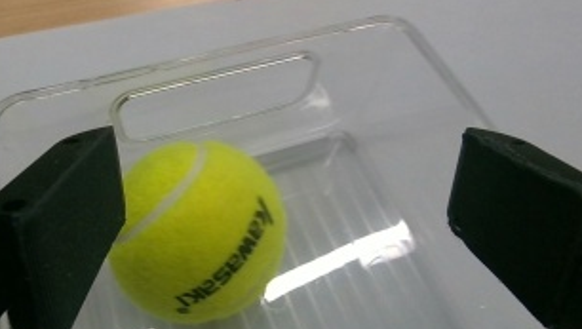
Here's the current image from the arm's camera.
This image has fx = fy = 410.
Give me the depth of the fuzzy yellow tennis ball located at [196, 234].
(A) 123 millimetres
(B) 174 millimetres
A
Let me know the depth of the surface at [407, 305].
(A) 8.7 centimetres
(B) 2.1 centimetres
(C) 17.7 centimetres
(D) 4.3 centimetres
C
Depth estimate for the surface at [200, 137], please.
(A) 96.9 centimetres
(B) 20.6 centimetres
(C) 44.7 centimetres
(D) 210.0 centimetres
B
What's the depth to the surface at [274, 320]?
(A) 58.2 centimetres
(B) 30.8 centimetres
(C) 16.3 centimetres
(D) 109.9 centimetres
C
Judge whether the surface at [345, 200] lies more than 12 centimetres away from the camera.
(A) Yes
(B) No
A
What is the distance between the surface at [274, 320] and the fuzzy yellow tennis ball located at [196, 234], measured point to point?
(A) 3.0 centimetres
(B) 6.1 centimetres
B
